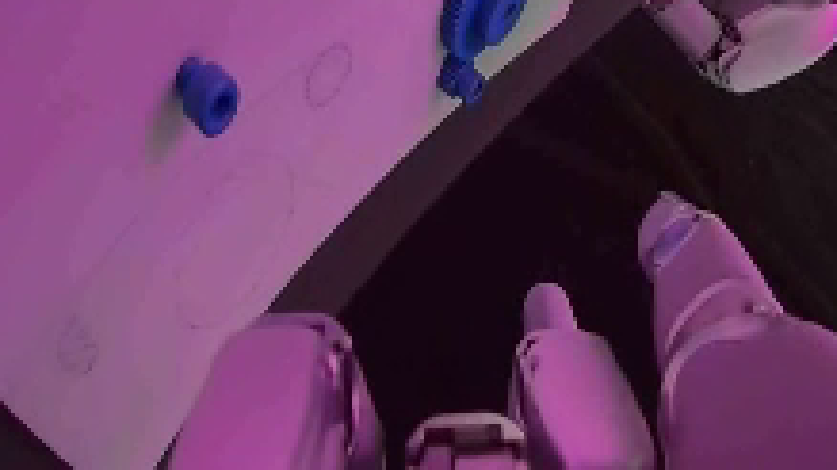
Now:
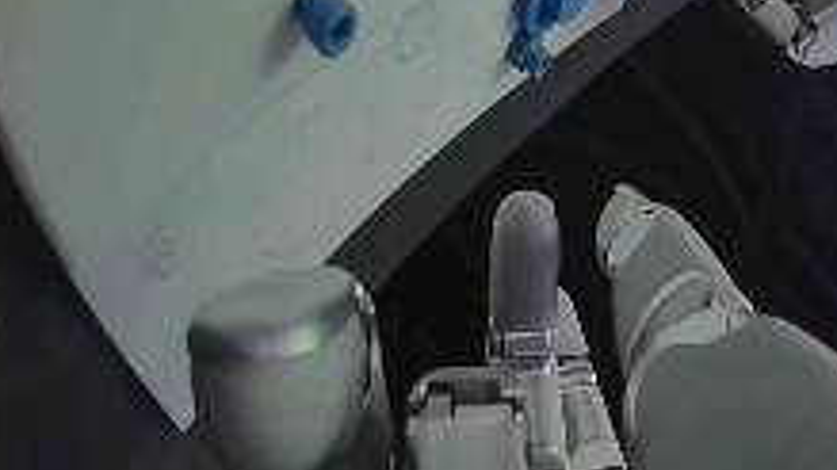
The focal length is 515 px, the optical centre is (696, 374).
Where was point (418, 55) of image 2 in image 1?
[333, 100]
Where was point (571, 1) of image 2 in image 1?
[499, 21]
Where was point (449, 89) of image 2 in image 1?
[375, 127]
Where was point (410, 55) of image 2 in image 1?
[324, 101]
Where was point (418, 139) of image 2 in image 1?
[347, 182]
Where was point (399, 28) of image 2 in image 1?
[308, 76]
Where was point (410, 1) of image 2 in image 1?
[316, 48]
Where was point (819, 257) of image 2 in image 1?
[790, 252]
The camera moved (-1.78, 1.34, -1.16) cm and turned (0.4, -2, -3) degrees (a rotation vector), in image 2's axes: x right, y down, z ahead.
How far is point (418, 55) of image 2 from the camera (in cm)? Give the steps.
Same point in image 1: (333, 100)
Lens distortion: too large to triangulate
Depth ≈ 18.3 cm
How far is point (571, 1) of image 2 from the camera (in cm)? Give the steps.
Same point in image 1: (499, 21)
Lens distortion: too large to triangulate
Depth ≈ 24.9 cm
